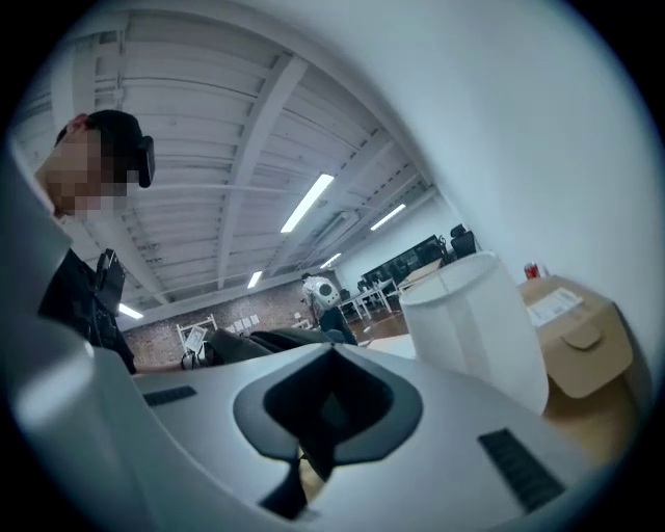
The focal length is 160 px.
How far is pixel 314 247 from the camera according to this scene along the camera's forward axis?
4.29 m

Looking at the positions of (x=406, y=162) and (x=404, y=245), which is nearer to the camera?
(x=406, y=162)

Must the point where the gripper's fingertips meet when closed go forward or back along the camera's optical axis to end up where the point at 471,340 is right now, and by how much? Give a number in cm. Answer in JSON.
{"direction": "back", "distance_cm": 2.1}

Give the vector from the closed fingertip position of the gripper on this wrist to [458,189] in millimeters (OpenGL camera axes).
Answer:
(1292, 809, -1145)

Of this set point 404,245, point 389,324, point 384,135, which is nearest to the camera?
point 384,135

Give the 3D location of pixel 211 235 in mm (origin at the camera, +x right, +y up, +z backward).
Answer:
(-2074, 482, -2254)

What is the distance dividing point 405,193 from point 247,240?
4.28m

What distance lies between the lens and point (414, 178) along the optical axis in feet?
10.49

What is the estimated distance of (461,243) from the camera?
2278mm

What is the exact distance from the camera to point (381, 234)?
444.7 centimetres

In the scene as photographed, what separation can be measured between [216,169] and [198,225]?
101.3 cm

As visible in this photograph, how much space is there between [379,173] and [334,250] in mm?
2539

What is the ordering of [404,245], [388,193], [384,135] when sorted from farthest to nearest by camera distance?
[404,245] > [388,193] > [384,135]

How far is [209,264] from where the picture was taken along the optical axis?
284.5cm

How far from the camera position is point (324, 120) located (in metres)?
1.51

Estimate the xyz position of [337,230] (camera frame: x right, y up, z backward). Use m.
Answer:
(0.108, 0.841, -3.867)

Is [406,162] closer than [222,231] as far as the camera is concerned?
No

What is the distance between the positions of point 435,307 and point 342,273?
5074 mm

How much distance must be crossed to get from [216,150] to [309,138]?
1.11m

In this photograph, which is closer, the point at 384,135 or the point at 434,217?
the point at 384,135

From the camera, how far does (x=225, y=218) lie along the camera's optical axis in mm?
1899

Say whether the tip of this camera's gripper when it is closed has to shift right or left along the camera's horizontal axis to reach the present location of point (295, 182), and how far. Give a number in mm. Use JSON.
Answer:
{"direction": "left", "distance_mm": 579}

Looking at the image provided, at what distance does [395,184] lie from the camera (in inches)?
134.34

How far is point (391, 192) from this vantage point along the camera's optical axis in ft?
11.53

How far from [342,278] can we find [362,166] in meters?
3.63

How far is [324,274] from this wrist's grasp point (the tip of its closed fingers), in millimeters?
4821

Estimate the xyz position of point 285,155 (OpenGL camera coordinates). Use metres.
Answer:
(-0.618, 1.406, -1.743)
